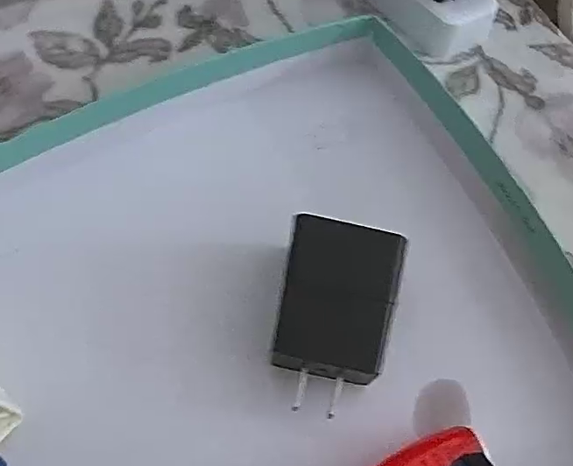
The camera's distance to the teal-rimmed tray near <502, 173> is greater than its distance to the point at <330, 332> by 3.9 centimetres.
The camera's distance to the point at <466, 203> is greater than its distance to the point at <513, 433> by 4.7 centimetres.
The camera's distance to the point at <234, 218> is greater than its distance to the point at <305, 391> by 3.2 centimetres.
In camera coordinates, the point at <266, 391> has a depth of 19.2 centimetres.
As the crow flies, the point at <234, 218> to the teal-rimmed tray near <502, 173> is 11.5 centimetres.
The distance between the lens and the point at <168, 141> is 24.0 centimetres.
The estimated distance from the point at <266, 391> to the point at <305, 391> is 1.4 centimetres.
